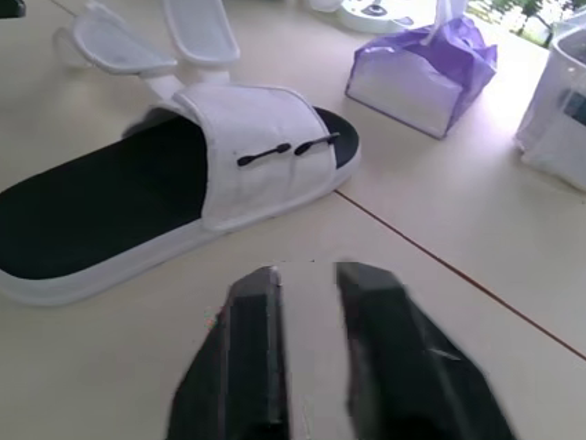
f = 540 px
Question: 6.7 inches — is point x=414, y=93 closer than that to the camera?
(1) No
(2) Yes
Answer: 1

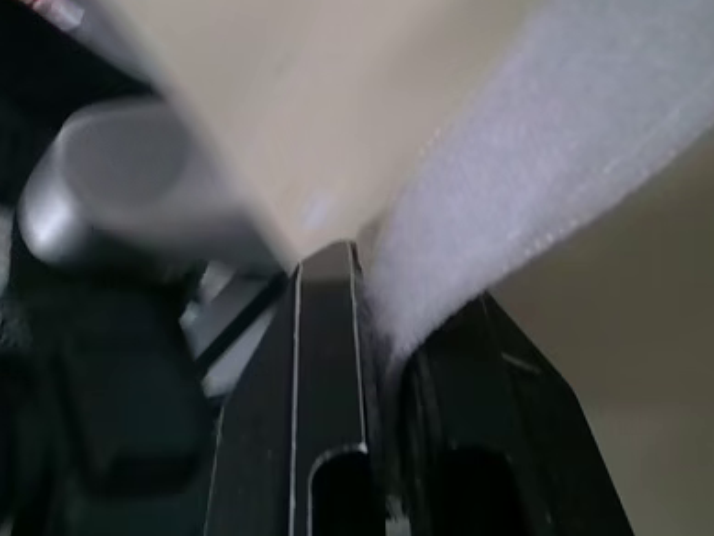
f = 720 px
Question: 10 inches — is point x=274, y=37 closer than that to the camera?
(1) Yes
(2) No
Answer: 1

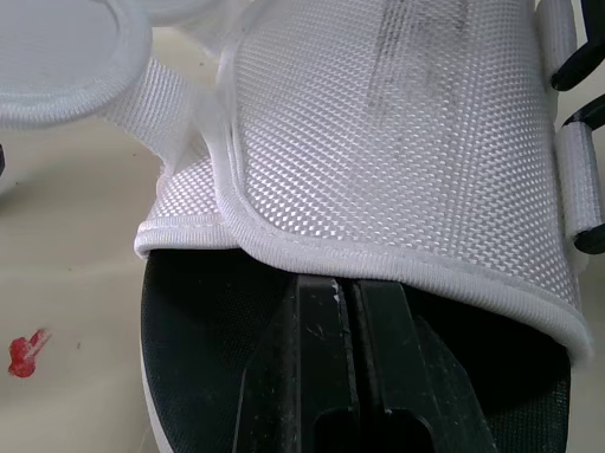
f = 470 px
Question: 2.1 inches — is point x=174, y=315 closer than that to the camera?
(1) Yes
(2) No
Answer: 2

